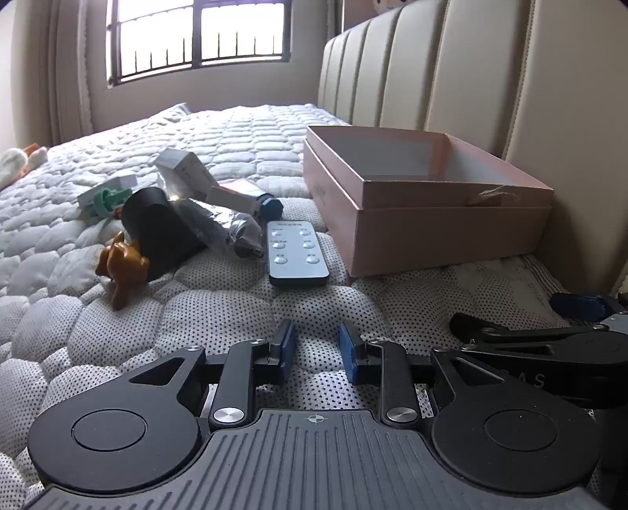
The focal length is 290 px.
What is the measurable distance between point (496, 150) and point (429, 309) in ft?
0.78

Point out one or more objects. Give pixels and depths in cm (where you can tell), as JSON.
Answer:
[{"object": "plush toy", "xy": [19, 161]}, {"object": "black cylinder", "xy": [161, 232], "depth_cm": 20.6}, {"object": "open pink box", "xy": [431, 219], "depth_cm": 18.9}, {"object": "crinkled foil packet", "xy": [223, 223], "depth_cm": 19.5}, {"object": "padded beige headboard", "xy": [451, 79], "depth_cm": 33.8}, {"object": "barred window", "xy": [196, 35]}]

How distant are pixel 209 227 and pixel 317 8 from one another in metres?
2.28

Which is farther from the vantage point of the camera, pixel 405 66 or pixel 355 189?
pixel 405 66

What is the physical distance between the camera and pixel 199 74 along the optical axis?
170.9 centimetres

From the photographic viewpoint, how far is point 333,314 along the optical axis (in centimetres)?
17.2

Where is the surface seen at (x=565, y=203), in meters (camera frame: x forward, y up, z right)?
(0.196, 0.051, 0.233)

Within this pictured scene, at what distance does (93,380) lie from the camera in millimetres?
113

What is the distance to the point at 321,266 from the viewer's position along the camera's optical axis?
199mm

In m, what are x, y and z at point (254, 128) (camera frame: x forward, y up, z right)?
(0.689, 0.332, -0.158)

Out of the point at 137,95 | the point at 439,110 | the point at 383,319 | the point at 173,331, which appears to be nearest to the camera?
the point at 173,331

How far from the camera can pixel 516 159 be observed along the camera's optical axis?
254mm

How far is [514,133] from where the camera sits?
9.82 inches

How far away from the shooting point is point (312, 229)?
0.24 meters

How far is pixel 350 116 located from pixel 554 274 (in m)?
0.72

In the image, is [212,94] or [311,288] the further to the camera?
[212,94]

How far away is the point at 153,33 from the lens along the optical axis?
1.45m

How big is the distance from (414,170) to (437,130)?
0.09 m
